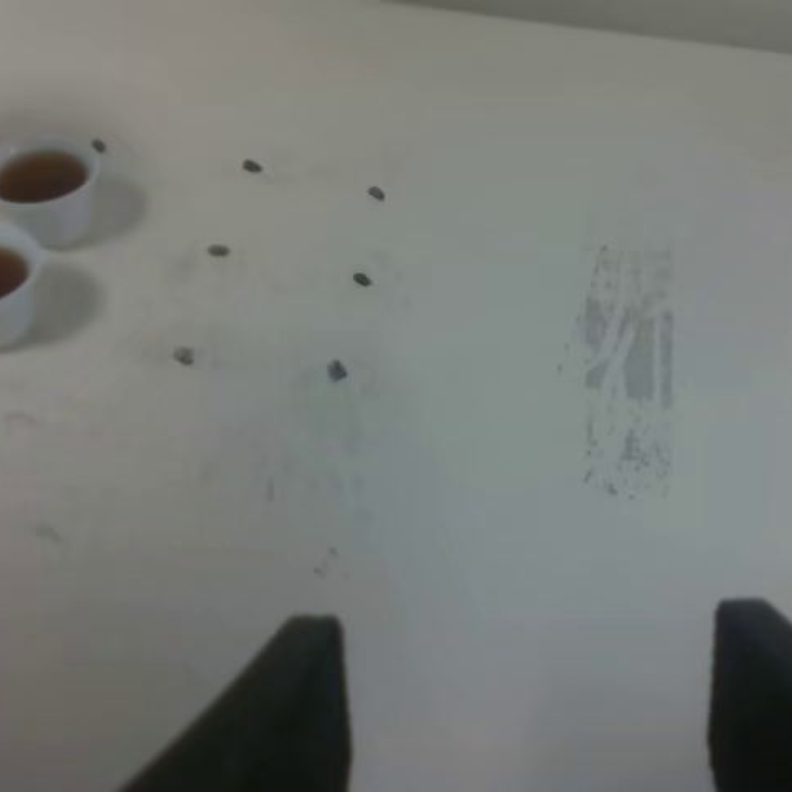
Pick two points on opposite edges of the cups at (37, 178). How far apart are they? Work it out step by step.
Actual size ~ 5.1 cm
Edges: (37, 139), (37, 238)
Apparent size = 238 - 139 = 99 px
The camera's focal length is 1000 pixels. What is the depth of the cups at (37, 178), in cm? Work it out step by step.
Distance from the camera = focal length * actual size / apparent size = 1000 * 5.1 / 99 = 51.5 cm
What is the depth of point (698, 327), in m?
0.519
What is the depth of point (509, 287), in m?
0.524
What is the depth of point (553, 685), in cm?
38.5
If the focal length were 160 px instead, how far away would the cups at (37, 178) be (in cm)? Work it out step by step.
Distance from the camera = focal length * actual size / apparent size = 160 * 5.1 / 99 = 8.2 cm
